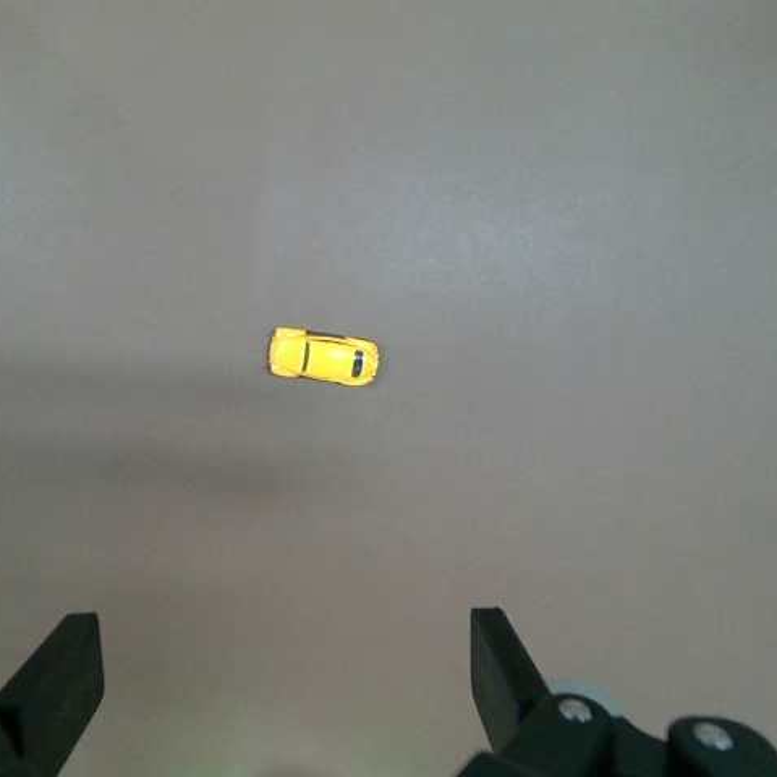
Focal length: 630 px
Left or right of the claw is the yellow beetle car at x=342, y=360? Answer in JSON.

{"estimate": "right"}

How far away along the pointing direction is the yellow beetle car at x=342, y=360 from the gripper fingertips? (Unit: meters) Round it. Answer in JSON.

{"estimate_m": 0.43}

